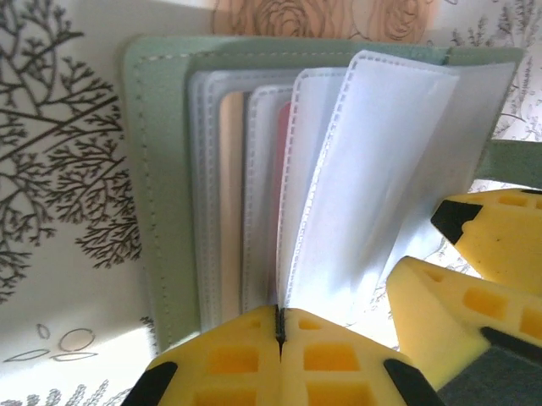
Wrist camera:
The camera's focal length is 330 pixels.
Is the reddish card located at (280, 161) less than 200 mm out from the lens? yes
Looking at this photo, what's the depth of the card holder located at (162, 212)? The camera is 75 mm from the card holder located at (162, 212).
Locate a pale orange card and estimate the distance from the camera (mm). (230, 204), 81 mm
